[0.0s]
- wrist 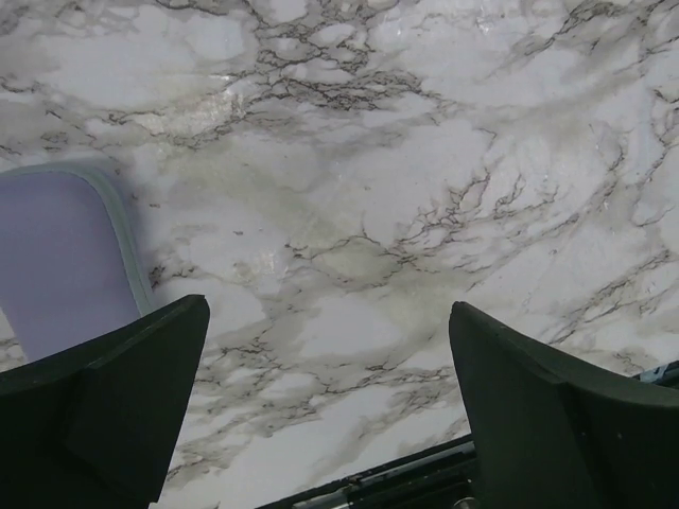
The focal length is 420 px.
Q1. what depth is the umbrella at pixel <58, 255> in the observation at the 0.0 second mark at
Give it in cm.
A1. 24.2 centimeters

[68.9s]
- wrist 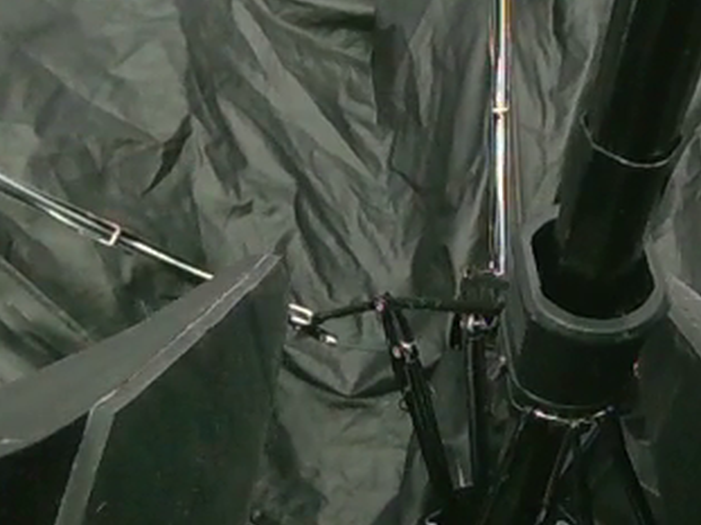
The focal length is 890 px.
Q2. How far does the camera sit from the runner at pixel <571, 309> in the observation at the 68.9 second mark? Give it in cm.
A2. 12.6 centimeters

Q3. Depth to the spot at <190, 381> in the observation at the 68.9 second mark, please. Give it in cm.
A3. 11.2 centimeters

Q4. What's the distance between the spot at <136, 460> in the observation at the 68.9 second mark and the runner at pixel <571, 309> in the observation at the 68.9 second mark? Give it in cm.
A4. 6.2 centimeters

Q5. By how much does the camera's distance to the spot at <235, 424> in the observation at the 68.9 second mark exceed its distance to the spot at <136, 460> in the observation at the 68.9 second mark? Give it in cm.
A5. 3.4 centimeters

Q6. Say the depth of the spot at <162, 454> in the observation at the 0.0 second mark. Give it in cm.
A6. 11.4 centimeters

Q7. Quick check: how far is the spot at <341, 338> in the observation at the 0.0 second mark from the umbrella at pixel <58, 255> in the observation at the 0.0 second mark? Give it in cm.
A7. 19.2 centimeters

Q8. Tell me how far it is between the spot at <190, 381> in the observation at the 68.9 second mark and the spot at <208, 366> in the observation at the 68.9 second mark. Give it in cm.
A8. 0.7 centimeters

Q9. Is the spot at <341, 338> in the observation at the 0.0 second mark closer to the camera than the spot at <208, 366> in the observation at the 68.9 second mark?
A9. no

